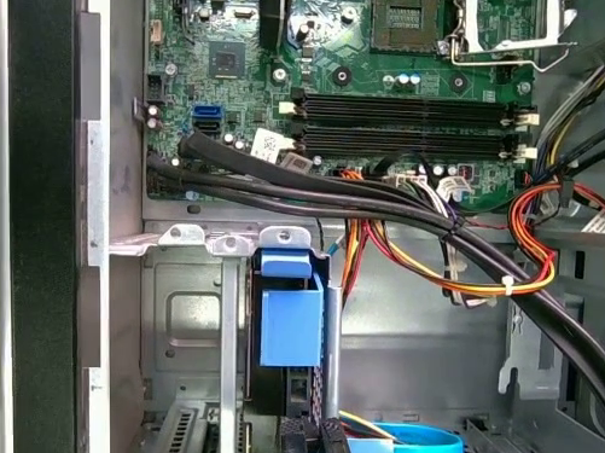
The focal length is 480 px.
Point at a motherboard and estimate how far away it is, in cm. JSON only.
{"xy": [303, 59], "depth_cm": 29.5}
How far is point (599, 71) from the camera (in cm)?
29.7
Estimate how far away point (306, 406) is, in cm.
17.0
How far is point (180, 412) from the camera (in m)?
0.30
